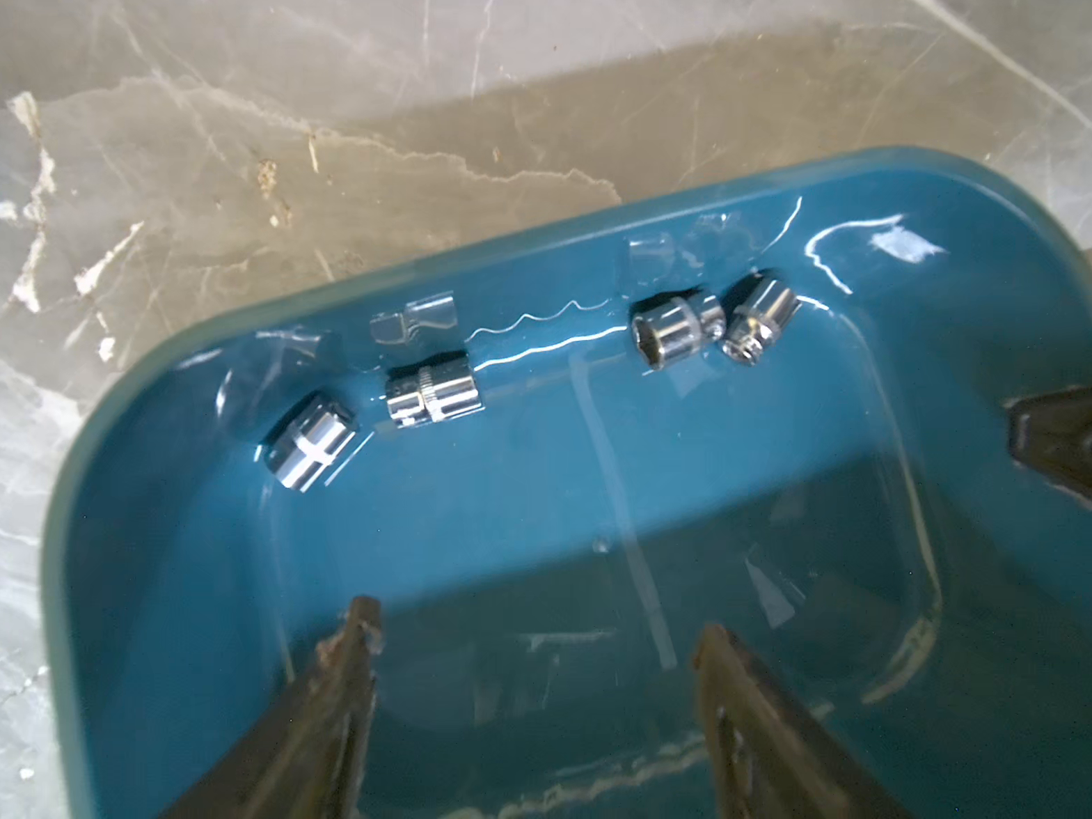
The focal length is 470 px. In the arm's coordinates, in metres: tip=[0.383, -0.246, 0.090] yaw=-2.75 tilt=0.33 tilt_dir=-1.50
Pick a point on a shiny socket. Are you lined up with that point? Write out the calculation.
Shiny socket: pixel (685, 324)
Spot straight below the gripper: (505, 504)
Error right in the picture ≈ 0.062 m
Error up in the picture ≈ 0.060 m
Picture right, in the arm's axes = (cos(yaw), sin(yaw)) = (cos(-2.75), sin(-2.75)) = (-0.924, -0.382)
Picture up, in the arm's axes = (-sin(yaw), cos(yaw)) = (0.382, -0.924)
Move = error right × picture right + error up × picture up = 0.062 × (-0.924, -0.382) + 0.060 × (0.382, -0.924) = (-0.034, -0.079) m
Target = tip + move = (0.383, -0.246) + (-0.034, -0.079) = (0.349, -0.325) m
Distance to move = √((-0.034)² + (-0.079)²) = 0.086 m
Lined up (within 0.02 m)? 0.086 ≥ 0.02, so no
